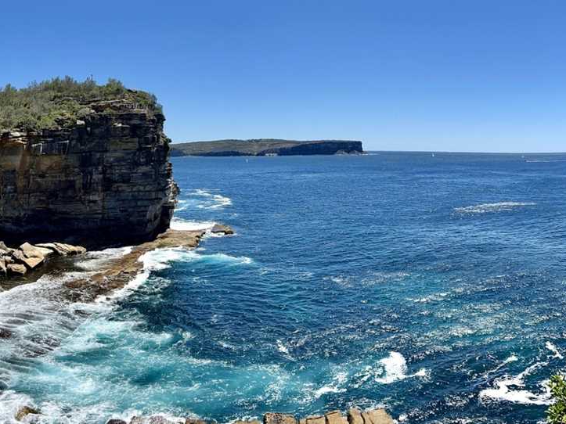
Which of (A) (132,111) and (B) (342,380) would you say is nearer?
(B) (342,380)

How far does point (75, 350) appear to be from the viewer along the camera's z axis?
37.2 meters

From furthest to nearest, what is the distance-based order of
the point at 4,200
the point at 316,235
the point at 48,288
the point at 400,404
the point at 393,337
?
the point at 316,235
the point at 4,200
the point at 48,288
the point at 393,337
the point at 400,404

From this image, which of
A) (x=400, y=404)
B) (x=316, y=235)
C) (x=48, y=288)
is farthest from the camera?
(x=316, y=235)

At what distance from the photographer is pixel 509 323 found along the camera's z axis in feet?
135

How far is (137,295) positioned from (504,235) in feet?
171

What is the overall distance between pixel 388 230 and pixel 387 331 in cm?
4023

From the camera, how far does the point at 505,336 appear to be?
38.8 metres

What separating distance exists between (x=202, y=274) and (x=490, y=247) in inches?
1475

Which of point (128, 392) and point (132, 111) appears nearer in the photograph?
point (128, 392)

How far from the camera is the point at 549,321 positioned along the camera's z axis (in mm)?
41025

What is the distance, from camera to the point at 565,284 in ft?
163

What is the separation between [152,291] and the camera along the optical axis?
50.8 m

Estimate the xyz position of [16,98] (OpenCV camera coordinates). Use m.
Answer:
(-36.73, -15.60, 68.16)

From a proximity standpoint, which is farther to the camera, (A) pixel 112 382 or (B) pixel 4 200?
(B) pixel 4 200

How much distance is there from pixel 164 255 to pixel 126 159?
1353cm

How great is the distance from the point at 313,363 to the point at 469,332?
1326cm

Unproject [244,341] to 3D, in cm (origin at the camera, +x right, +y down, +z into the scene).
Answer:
(-304, 1025, 3939)

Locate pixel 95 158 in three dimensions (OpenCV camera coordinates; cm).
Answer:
(-2413, -691, 6388)

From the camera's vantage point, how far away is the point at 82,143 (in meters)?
63.0

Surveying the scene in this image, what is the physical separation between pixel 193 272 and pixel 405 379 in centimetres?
3100

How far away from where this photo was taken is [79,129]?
6239 centimetres

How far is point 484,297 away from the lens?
47.2m
